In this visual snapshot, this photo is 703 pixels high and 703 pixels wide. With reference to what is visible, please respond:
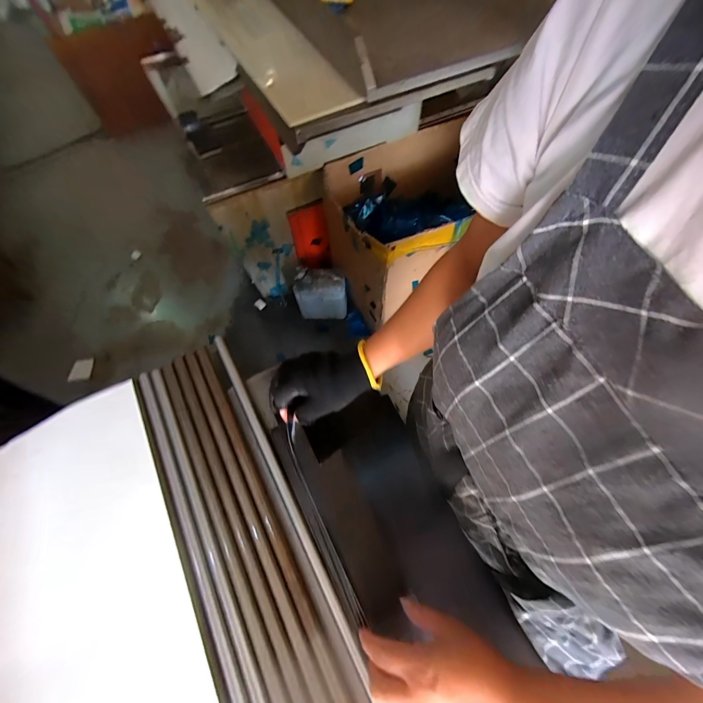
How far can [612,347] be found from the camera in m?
0.164

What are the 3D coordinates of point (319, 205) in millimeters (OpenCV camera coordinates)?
(-126, -575, 1270)

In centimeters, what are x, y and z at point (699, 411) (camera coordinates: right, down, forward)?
(14.8, 2.5, 13.7)

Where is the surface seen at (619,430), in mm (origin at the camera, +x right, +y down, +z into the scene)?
(139, 41, 167)

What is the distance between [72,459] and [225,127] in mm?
1706

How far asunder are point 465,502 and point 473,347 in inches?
8.17

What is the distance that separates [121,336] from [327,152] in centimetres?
138.7

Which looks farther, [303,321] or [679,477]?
[303,321]

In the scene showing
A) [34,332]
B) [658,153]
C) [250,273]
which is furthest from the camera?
[34,332]

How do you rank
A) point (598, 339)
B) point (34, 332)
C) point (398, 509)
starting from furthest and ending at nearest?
point (34, 332) > point (398, 509) > point (598, 339)

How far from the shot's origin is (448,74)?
73.2 centimetres

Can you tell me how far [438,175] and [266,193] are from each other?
0.716 m

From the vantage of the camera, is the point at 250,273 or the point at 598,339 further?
the point at 250,273

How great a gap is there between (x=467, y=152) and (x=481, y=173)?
0.104 feet

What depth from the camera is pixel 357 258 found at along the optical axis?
3.705 feet

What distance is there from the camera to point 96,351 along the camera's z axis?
1.546 m

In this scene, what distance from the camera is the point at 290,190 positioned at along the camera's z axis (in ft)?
3.941

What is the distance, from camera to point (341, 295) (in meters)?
1.401

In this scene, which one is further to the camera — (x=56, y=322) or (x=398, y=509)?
(x=56, y=322)

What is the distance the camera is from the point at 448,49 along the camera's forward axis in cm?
119.8

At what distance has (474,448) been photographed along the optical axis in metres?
0.262

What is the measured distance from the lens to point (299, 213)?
1294 mm

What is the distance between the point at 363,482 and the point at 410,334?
0.264 metres
